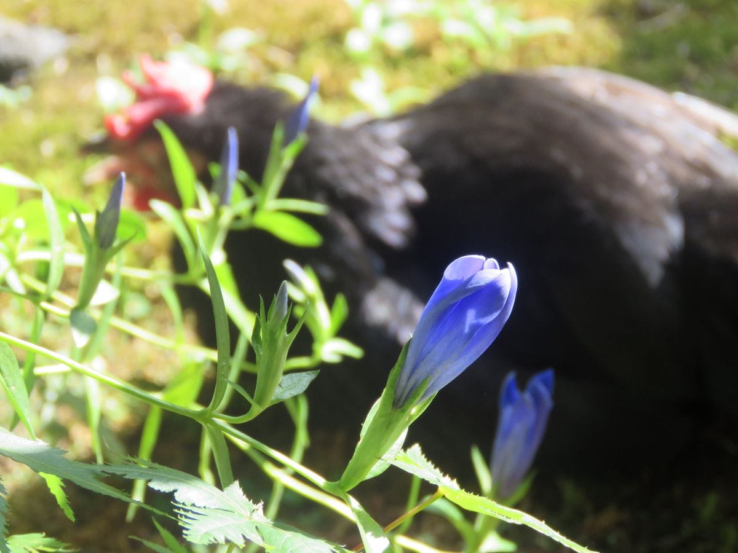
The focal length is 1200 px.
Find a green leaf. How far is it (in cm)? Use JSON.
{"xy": [220, 331], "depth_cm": 25.1}
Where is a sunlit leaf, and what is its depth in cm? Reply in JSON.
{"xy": [54, 244], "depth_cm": 32.4}
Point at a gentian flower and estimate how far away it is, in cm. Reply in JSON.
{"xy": [434, 357], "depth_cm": 26.3}
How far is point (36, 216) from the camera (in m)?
0.36
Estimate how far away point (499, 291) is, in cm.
26.1
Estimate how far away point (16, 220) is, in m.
0.36
